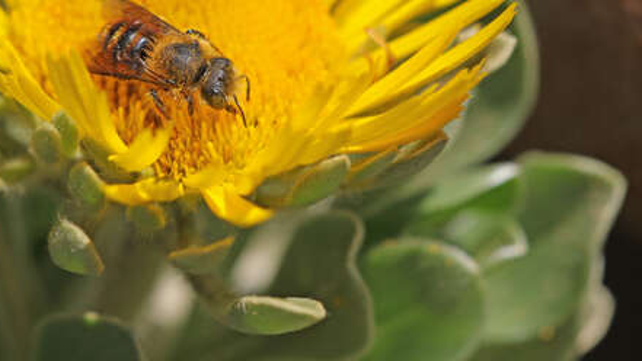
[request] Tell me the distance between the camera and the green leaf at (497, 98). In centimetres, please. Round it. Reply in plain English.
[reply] Approximately 16 centimetres.
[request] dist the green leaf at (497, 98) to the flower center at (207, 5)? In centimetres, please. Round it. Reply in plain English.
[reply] About 3 centimetres apart.
